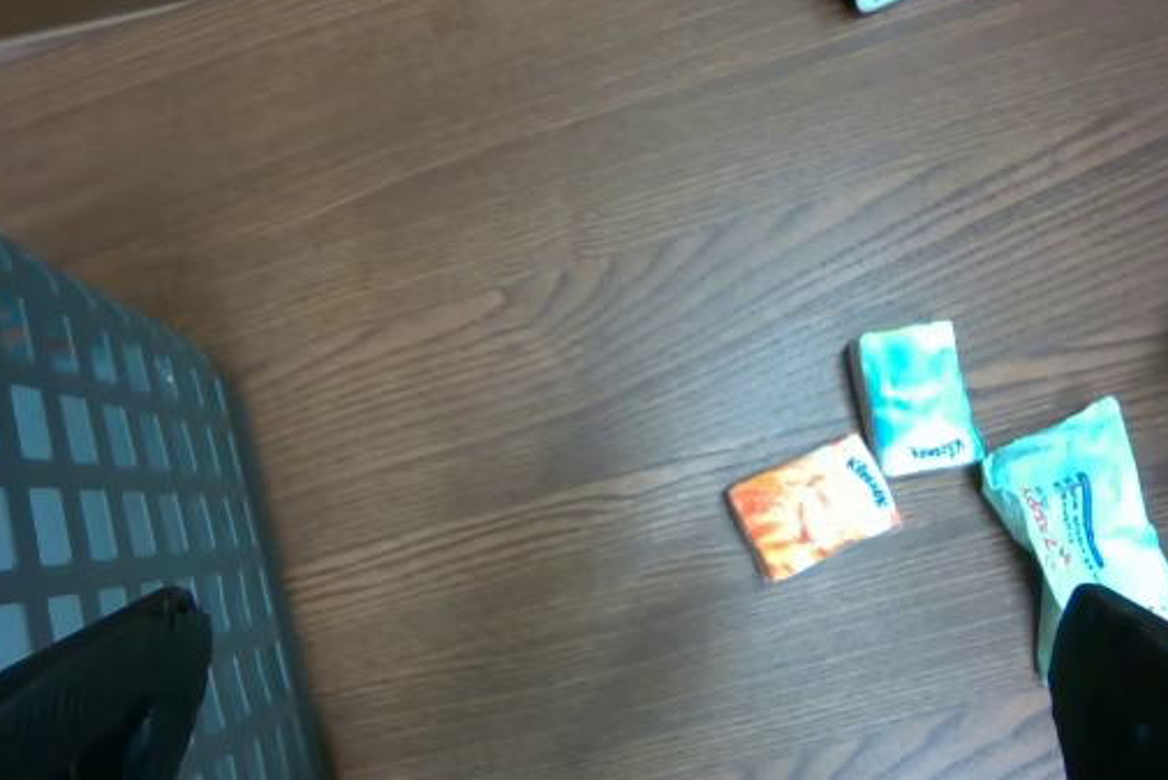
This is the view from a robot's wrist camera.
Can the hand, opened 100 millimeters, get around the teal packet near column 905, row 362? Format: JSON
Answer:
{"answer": true}
